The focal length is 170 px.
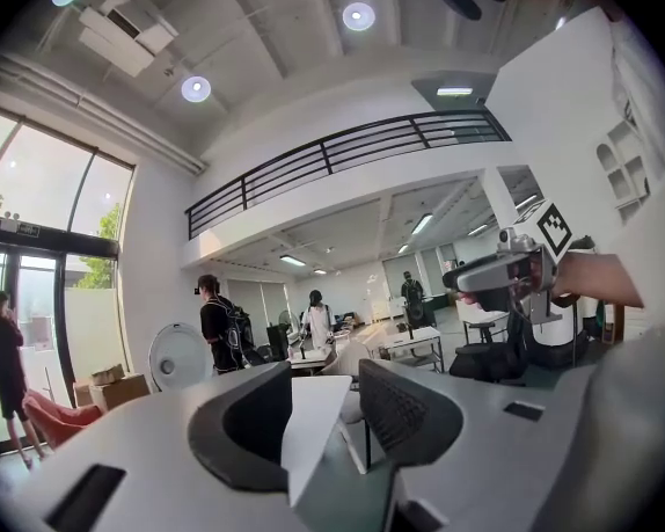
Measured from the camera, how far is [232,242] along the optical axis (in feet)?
8.193

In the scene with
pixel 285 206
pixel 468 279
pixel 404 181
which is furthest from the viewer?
pixel 285 206

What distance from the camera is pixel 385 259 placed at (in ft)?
18.450

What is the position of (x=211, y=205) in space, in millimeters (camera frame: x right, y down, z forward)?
(-2380, -1231, 2962)

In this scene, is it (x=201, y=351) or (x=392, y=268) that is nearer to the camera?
(x=201, y=351)

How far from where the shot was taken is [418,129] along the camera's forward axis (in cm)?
222.3

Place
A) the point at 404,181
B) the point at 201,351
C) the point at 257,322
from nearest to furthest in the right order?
1. the point at 201,351
2. the point at 404,181
3. the point at 257,322

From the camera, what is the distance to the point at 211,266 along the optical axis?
3.506m

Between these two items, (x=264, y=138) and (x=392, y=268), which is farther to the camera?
(x=392, y=268)

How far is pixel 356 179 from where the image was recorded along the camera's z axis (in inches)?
85.92

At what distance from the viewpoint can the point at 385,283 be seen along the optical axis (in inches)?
216.74

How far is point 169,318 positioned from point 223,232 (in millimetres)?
1792

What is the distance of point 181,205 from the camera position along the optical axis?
9.668 ft

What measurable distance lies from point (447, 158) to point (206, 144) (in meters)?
4.824

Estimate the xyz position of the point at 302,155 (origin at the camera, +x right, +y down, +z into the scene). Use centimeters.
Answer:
(-46.9, -182.6, 262.2)

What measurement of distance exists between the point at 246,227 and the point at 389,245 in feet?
13.671

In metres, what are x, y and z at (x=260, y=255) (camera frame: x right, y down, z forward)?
(-1.788, -0.271, 4.126)

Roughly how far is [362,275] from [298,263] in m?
2.234

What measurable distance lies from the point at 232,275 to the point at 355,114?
14.596 feet

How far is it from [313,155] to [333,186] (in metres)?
0.855

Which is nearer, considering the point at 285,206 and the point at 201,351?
the point at 201,351

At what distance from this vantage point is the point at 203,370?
0.494 meters

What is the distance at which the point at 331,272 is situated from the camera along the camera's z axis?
19.324ft
